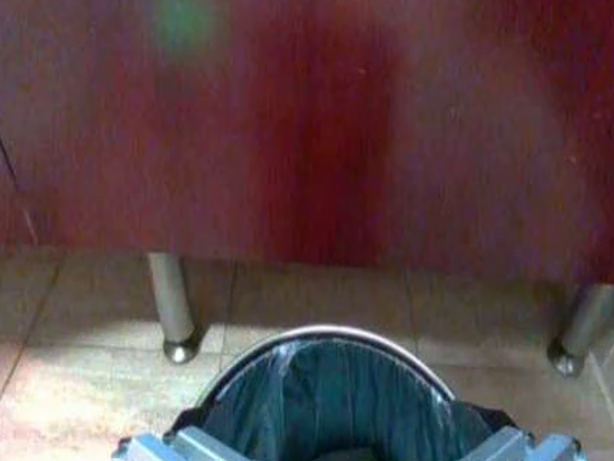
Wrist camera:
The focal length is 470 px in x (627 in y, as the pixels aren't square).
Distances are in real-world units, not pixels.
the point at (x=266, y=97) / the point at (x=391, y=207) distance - 0.158 m
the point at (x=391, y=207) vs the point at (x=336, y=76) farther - The point at (x=391, y=207)
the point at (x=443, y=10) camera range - 0.394 m
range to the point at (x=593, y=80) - 0.417 m
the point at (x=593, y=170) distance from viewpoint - 0.462 m
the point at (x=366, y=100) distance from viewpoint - 0.436 m
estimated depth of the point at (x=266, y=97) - 0.437 m
